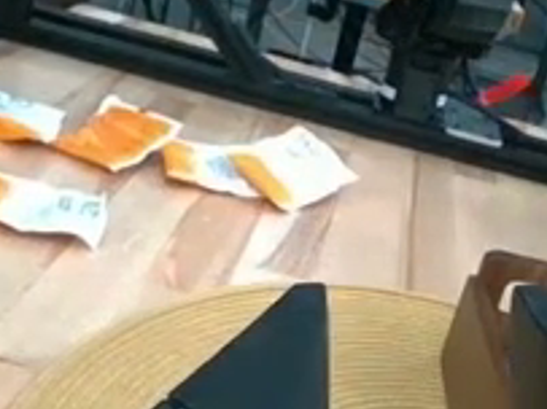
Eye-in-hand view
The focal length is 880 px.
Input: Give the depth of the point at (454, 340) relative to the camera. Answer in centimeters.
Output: Maybe 43.3 cm.
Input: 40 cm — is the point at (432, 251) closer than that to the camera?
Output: No.
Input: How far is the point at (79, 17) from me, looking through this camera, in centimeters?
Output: It's roughly 82.6 cm from the lens.
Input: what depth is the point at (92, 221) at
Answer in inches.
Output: Roughly 19.5 in.
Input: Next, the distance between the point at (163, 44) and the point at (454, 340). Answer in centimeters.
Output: Somewhere around 46.9 cm.
